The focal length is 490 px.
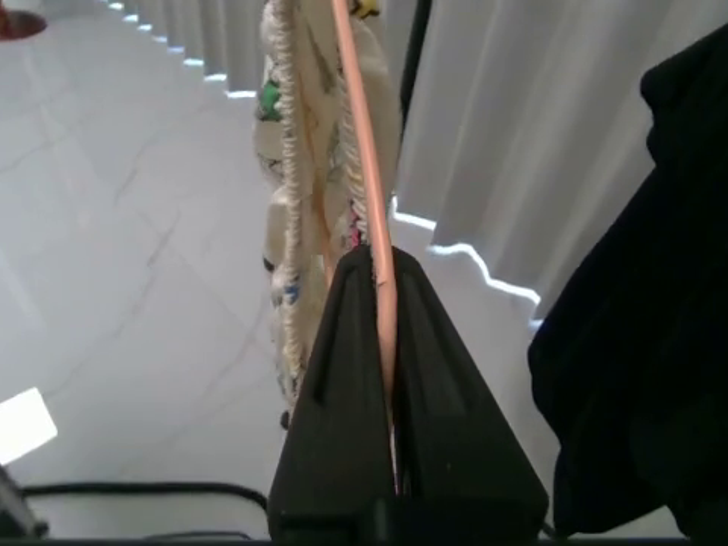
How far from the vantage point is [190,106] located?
2.050 m

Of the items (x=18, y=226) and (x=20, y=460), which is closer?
(x=20, y=460)

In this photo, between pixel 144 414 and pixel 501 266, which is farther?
pixel 501 266

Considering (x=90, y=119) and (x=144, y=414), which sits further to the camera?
(x=90, y=119)

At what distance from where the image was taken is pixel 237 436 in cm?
113.7

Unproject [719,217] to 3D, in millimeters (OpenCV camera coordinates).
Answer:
(359, -56, 510)

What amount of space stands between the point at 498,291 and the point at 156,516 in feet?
3.572

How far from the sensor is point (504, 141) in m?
1.314

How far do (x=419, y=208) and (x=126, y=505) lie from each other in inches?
46.52

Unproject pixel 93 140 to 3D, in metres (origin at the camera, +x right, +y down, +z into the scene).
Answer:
(-1.049, -0.515, 1.817)

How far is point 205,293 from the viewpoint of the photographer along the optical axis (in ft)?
4.618

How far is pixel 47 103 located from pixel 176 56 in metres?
0.669

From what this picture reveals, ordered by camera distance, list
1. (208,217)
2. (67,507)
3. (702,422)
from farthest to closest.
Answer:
1. (208,217)
2. (67,507)
3. (702,422)

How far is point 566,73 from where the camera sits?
3.628 ft

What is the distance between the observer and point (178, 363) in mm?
1250

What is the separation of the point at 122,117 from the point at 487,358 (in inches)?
66.85

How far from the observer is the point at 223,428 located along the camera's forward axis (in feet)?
3.755

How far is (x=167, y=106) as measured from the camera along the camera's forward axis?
203.0cm

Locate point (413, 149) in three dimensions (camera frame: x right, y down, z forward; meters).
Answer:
(0.152, -0.384, 1.528)

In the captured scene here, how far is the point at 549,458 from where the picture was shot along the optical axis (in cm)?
117.5

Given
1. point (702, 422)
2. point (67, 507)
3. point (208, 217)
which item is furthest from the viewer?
point (208, 217)

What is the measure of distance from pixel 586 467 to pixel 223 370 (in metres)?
0.879

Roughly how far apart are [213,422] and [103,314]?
0.462 meters
